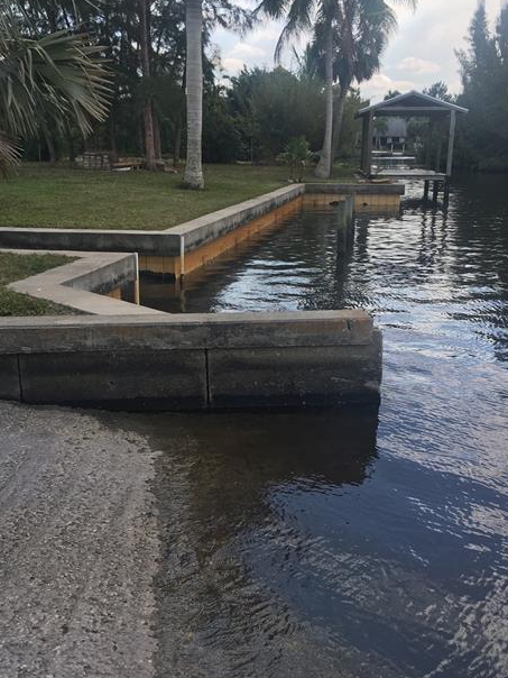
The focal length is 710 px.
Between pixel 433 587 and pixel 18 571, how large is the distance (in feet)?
6.70

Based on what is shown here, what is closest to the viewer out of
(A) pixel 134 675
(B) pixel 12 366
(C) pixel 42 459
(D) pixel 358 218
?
(A) pixel 134 675

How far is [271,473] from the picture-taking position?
15.9 feet

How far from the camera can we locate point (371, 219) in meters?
22.7

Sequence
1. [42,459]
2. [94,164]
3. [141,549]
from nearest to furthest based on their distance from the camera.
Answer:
1. [141,549]
2. [42,459]
3. [94,164]

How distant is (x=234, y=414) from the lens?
5.77 meters

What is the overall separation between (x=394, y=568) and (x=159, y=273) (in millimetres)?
8172

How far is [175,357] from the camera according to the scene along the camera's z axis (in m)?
5.76

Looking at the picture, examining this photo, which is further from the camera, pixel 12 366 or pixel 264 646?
pixel 12 366

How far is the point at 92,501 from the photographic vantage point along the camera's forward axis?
4071 mm

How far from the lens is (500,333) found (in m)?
8.78

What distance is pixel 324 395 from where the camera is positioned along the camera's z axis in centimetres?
592

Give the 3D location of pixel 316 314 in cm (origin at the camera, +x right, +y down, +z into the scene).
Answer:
(52, -20, 591)

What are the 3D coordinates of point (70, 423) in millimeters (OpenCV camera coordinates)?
(-1367, 630, 5253)

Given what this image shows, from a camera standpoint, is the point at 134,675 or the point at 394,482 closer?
the point at 134,675

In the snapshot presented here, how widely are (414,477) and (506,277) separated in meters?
8.85

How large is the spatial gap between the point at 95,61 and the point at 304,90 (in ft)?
131

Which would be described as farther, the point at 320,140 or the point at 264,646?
the point at 320,140

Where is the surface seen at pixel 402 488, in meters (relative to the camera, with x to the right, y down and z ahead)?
(0.99, 1.00, 4.71)

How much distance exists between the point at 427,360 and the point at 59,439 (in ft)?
13.6

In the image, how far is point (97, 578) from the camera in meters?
3.33

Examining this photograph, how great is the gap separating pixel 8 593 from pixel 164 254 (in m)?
8.40

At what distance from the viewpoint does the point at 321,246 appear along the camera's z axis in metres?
16.1
